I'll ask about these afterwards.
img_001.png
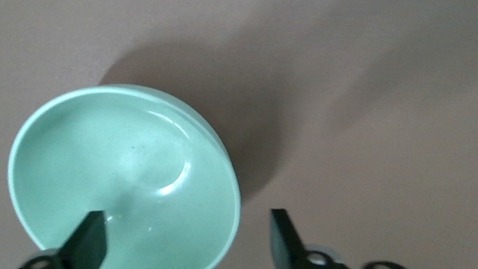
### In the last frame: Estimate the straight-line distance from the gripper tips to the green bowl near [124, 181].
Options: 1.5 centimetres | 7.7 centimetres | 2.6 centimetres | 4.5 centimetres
7.7 centimetres

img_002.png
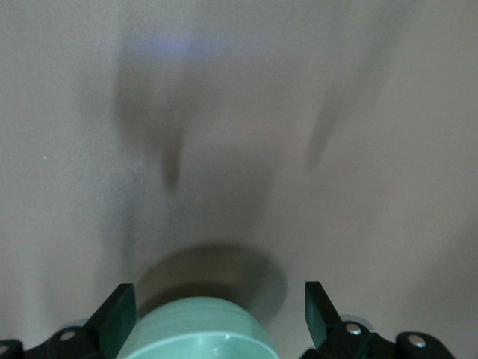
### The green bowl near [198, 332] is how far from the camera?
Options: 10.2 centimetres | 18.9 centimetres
18.9 centimetres

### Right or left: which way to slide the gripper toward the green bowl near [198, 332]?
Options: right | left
left

